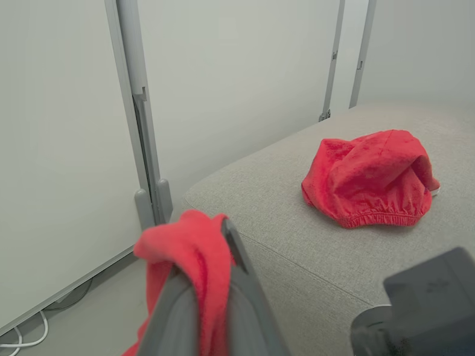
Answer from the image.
Do you know how wide the crumpled plain red garment is?
Options: 129 mm | 679 mm | 224 mm | 390 mm
129 mm

